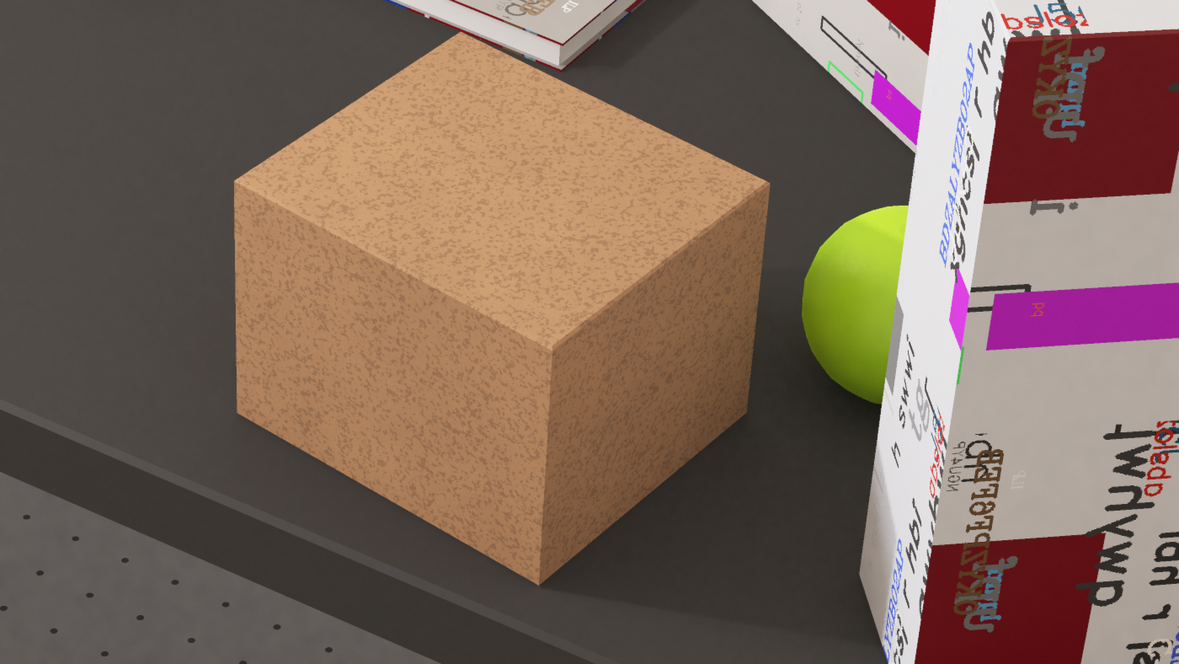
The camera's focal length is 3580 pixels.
the spot at (816, 658) depth value: 102.0 cm
the box seen at (497, 301) observed depth: 99.6 cm
depth at the spot at (806, 381): 111.7 cm
more distant of the spot at (570, 73) / the spot at (403, 655): the spot at (403, 655)
